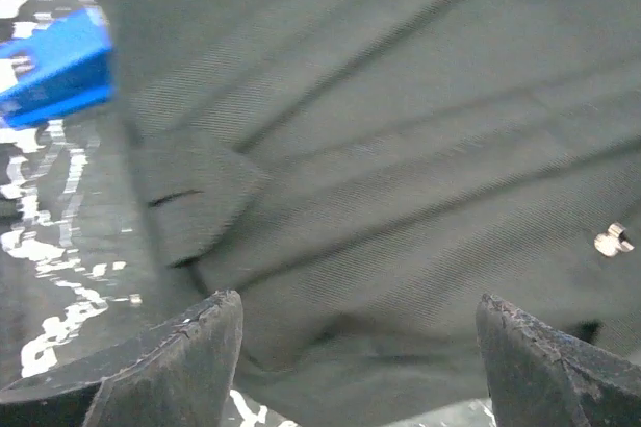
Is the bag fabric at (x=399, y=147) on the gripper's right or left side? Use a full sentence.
To reach the bag fabric at (x=399, y=147), the hand has to go right.
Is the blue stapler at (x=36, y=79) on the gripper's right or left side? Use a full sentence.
To reach the blue stapler at (x=36, y=79), the hand has to go left.
